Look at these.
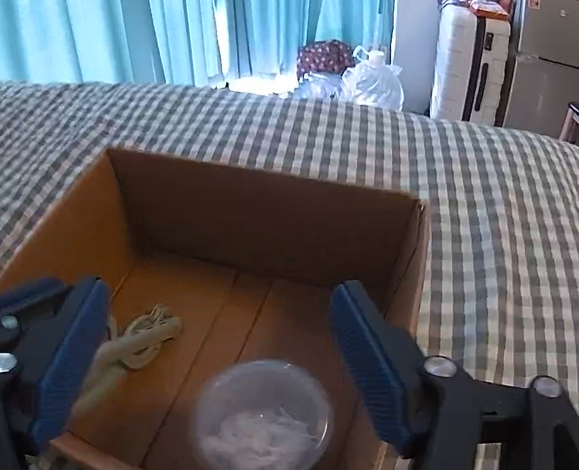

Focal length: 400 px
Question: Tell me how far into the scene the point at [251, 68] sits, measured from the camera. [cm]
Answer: approximately 219.4 centimetres

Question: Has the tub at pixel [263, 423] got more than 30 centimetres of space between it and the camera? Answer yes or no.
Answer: no

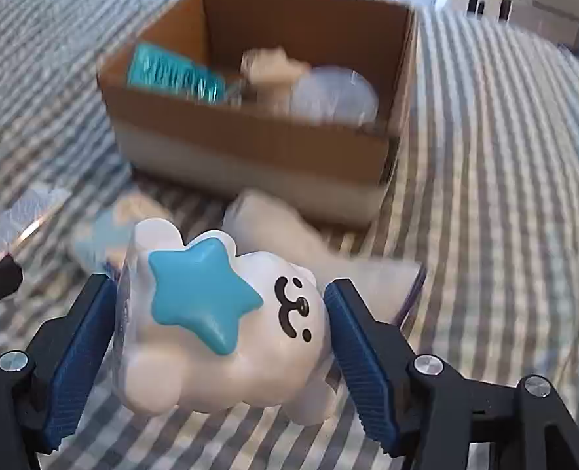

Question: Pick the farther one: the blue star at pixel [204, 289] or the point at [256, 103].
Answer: the point at [256, 103]

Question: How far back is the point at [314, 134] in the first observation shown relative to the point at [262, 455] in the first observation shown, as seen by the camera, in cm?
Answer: approximately 28.0 centimetres

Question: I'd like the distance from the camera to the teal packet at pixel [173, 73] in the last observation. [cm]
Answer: approximately 31.3 centimetres

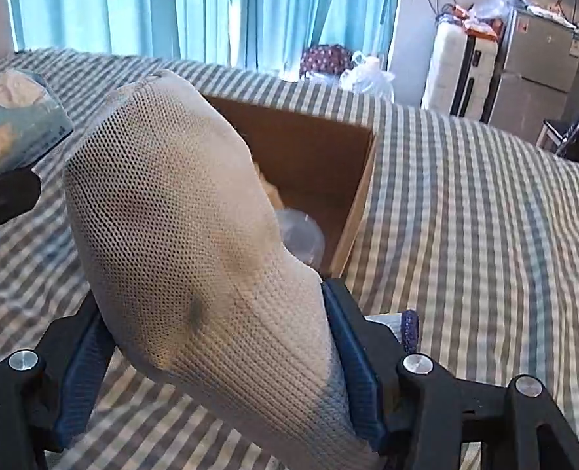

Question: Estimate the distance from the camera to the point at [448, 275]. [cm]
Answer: approximately 39.8 centimetres

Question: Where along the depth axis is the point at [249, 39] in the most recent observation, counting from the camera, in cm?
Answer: approximately 222.6 centimetres

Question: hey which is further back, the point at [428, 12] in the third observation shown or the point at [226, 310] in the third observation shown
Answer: the point at [428, 12] in the third observation shown

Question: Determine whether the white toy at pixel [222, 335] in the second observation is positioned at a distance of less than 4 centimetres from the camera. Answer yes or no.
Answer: no

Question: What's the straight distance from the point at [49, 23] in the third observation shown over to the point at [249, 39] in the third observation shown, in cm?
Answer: approximately 152.7 centimetres

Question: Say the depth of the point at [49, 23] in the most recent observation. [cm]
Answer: approximately 88.9 centimetres

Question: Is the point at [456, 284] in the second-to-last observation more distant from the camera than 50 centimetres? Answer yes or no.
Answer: no

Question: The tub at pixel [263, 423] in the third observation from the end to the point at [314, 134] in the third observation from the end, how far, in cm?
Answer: approximately 33.6 centimetres

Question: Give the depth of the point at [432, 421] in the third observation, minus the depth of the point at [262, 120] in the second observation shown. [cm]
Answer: -17.3 centimetres

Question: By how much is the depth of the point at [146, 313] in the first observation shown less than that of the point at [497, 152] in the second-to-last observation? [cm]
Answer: 4.9 centimetres

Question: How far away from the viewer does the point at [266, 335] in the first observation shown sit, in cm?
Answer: approximately 28.8 centimetres

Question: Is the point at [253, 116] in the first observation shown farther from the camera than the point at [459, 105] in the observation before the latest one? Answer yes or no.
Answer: yes

